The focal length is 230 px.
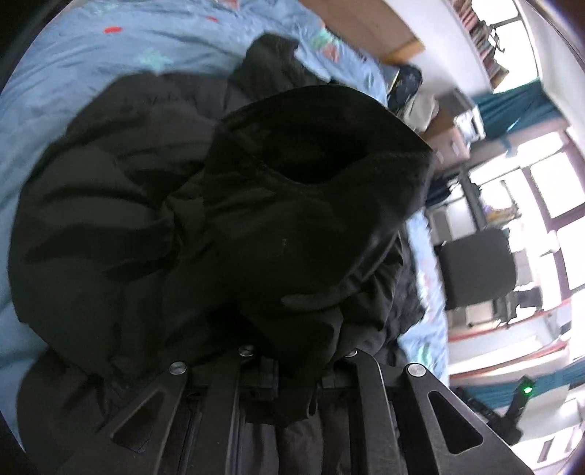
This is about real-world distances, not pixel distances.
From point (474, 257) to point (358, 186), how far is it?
1.371m

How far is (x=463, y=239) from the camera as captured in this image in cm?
106.7

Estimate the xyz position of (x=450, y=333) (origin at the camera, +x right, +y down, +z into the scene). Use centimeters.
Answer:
(127.3, 70.3, 143.5)

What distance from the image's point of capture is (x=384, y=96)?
97.9cm

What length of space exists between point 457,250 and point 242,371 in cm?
141.8

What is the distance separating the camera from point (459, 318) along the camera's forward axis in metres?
1.413

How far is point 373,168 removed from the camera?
67 millimetres

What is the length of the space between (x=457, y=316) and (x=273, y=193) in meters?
1.983

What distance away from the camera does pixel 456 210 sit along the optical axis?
5.254 feet

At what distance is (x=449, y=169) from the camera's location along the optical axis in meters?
1.577

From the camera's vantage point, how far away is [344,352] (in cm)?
7.5

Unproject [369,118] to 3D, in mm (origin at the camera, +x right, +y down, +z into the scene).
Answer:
(27, -47, 69)

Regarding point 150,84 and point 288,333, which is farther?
point 150,84

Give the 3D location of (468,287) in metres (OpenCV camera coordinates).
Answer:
(1.001, 0.228, 1.009)

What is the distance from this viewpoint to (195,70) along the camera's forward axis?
258mm

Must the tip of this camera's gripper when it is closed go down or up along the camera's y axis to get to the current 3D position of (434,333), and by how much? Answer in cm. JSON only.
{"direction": "down", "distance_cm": 21.4}

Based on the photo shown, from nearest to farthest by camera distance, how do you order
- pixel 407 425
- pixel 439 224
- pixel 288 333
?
pixel 407 425
pixel 288 333
pixel 439 224

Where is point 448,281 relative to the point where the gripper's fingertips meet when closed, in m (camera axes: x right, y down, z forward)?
(0.912, 0.164, 0.978)

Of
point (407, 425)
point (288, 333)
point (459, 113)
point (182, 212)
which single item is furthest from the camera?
point (459, 113)

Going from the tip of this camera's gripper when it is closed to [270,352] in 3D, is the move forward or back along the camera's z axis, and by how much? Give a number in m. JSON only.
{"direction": "back", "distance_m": 0.052}

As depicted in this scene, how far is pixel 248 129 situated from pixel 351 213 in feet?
0.168

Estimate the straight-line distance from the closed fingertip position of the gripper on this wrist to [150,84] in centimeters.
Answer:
27.3

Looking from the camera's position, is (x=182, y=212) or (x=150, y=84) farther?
(x=150, y=84)

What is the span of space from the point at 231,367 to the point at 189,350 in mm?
54

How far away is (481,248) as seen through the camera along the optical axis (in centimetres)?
95.8

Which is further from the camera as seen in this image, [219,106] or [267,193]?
[219,106]

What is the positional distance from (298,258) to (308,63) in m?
0.812
